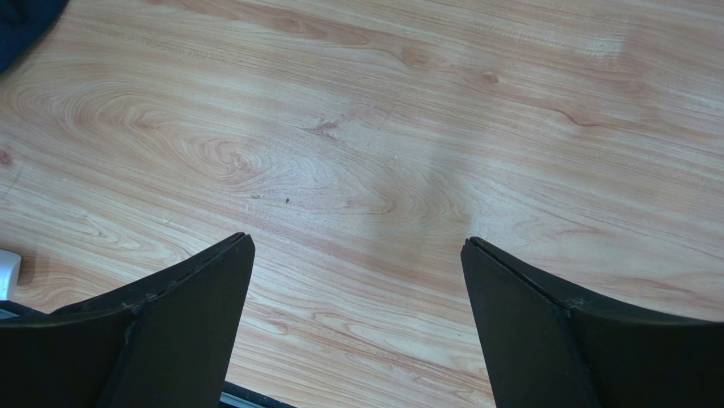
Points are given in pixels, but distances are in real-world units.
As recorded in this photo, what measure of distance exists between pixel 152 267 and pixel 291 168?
13.6 centimetres

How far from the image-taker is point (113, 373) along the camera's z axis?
6.8cm

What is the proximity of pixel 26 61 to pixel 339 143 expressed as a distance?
0.25 m

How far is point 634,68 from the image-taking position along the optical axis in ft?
0.71

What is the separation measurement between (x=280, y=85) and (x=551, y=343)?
0.22m

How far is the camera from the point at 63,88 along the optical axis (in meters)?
0.28

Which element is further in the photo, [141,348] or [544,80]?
[544,80]

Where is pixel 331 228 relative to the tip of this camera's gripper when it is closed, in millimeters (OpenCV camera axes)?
(-17, 1, 104)

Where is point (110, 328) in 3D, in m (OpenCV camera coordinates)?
(-0.046, 0.023, 0.067)

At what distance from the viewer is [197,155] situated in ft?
0.86

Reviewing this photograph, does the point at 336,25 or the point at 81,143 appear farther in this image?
the point at 81,143

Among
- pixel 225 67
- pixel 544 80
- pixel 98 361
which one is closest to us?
pixel 98 361

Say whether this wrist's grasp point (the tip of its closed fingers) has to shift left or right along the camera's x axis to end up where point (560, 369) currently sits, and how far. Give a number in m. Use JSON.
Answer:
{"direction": "right", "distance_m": 0.044}

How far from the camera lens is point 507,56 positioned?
22.6 cm

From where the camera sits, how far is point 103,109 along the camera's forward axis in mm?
272

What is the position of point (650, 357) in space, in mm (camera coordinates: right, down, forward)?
(43, 23, 53)

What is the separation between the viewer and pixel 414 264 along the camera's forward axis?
24.7 cm

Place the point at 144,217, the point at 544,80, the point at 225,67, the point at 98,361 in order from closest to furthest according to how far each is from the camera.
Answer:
the point at 98,361 < the point at 544,80 < the point at 225,67 < the point at 144,217

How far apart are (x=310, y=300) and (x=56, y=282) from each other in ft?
0.70

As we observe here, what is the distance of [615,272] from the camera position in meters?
0.23

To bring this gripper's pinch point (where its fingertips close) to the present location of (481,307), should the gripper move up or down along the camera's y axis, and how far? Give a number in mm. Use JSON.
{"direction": "down", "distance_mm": 19}

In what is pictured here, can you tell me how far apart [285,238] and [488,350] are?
0.17m

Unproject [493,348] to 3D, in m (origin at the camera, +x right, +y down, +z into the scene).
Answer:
(0.043, 0.046, 0.115)

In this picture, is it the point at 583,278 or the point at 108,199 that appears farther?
the point at 108,199

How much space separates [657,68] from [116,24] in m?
0.36

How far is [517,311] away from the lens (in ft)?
0.32

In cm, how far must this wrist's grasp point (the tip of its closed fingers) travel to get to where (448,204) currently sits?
11.0
